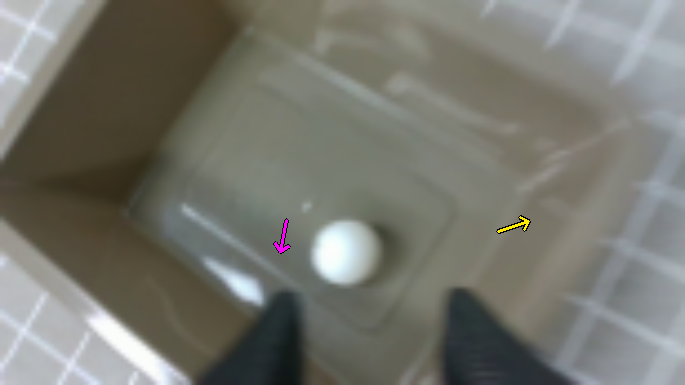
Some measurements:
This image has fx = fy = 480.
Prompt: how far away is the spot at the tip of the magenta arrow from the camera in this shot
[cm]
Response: About 35.3 cm.

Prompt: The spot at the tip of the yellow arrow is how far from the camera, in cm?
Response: About 31.6 cm.

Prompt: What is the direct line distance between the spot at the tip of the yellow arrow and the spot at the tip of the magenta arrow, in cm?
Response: About 17.2 cm.

